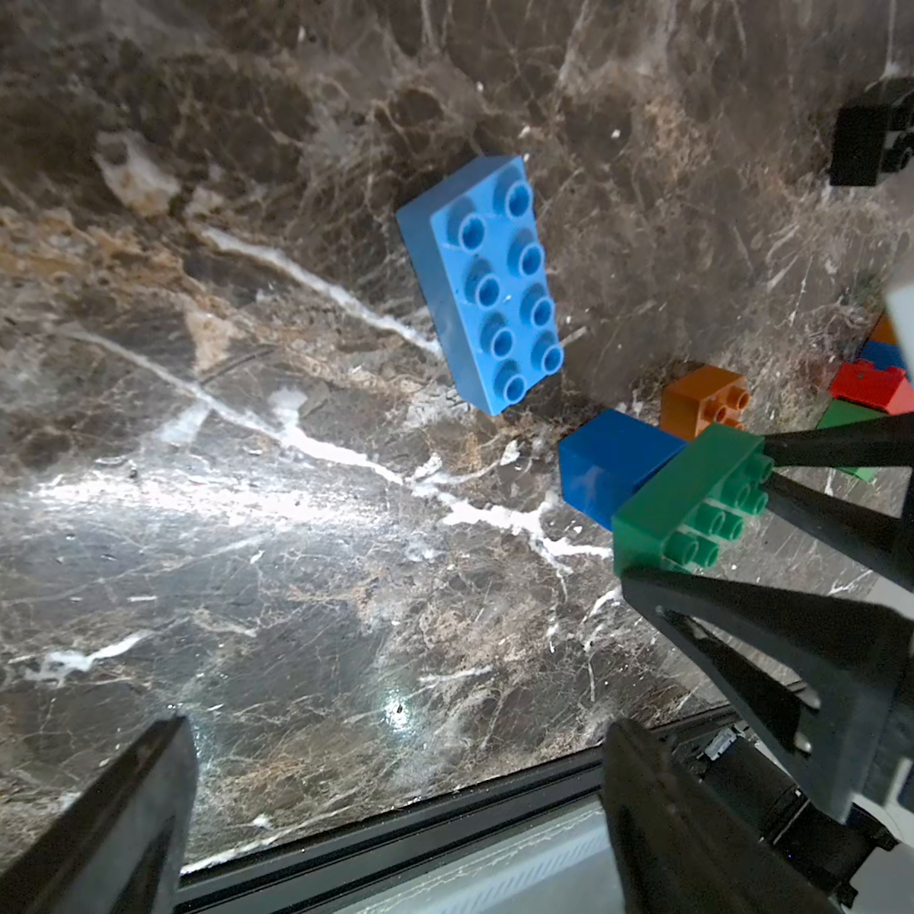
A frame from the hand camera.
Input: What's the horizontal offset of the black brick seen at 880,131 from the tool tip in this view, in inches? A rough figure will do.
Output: Right by 8in.
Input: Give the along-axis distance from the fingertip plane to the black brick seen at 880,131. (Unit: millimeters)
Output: Approx. 193mm.
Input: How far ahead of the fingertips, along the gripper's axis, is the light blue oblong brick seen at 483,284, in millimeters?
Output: Approx. 87mm.
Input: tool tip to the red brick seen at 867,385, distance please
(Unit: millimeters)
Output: Approx. 382mm.
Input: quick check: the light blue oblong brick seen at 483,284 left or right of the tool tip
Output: Right.
